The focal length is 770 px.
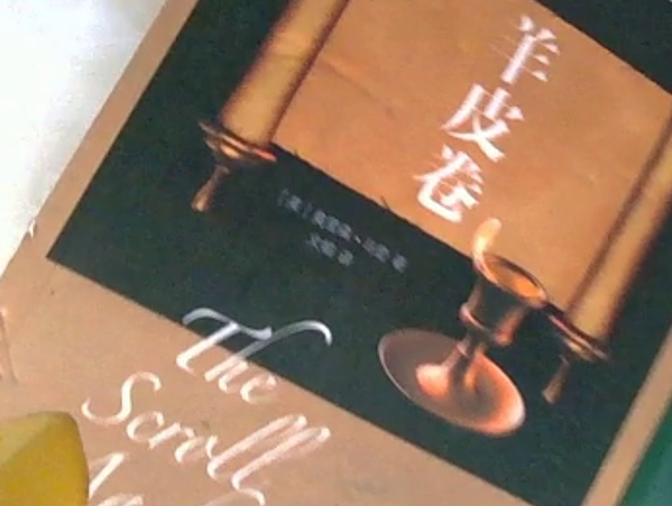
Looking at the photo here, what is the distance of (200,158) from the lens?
0.529 feet

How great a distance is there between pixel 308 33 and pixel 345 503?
103 millimetres

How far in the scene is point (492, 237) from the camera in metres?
0.174

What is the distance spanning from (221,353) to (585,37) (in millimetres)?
109

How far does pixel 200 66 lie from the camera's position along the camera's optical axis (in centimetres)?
15.8

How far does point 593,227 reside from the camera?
0.177 metres

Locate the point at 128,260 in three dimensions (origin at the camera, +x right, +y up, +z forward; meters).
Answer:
(-0.043, -0.001, 0.162)

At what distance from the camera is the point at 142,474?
167 millimetres

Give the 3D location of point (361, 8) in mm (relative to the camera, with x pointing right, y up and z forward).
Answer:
(5, 53, 161)

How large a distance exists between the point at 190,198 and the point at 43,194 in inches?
1.36

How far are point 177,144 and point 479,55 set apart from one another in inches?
2.72

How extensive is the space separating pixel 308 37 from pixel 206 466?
9.4cm

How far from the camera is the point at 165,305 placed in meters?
0.164

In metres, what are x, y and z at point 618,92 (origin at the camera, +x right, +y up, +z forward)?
(0.067, 0.038, 0.173)

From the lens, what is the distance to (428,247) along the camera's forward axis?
0.171 metres

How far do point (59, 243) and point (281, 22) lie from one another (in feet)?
0.213

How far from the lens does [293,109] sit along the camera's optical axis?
163 millimetres

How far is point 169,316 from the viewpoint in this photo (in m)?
0.164
